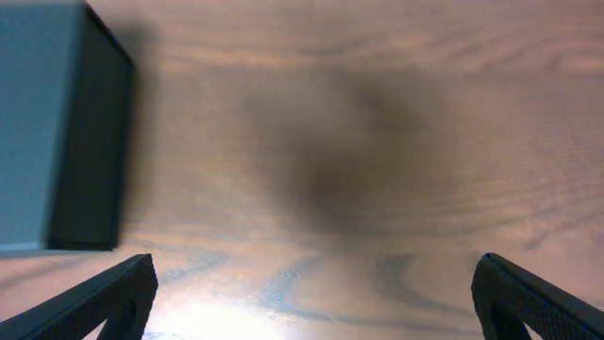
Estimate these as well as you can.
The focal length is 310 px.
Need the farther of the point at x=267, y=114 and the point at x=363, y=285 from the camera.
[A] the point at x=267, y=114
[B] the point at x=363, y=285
A
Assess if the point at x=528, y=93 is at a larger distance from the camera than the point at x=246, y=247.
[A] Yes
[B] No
A
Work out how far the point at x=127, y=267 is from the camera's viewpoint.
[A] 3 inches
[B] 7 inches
A
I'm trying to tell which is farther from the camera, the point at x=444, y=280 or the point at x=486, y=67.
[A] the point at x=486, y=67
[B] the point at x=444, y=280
A
